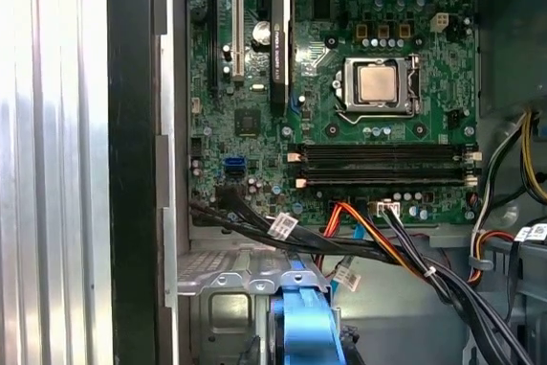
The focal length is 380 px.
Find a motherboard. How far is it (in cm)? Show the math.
Position in the image: (333, 77)
Endpoints: (190, 97), (474, 97)
Apparent size = 474 - 190 = 284 px
Real size ≈ 24.4 cm
Distance = focal length · real size / apparent size = 380 · 24.4 / 284 = 32.6 cm
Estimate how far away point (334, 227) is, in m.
0.28
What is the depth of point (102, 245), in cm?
33.1
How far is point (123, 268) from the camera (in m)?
0.16
